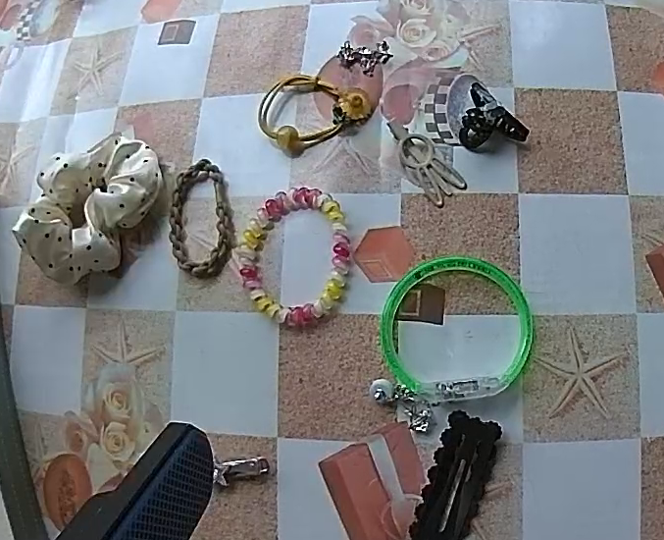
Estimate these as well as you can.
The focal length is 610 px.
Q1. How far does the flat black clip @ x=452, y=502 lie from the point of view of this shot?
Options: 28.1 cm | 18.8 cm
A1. 28.1 cm

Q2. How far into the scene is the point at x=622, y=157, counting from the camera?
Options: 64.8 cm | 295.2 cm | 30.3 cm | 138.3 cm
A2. 30.3 cm

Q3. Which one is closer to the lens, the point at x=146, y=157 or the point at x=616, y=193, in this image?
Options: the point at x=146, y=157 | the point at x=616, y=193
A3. the point at x=616, y=193

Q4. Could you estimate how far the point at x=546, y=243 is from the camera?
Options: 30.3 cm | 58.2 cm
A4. 30.3 cm

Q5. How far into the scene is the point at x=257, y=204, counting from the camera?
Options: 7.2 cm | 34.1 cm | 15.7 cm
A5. 34.1 cm

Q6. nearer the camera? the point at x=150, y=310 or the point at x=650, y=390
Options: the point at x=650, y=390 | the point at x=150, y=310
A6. the point at x=650, y=390

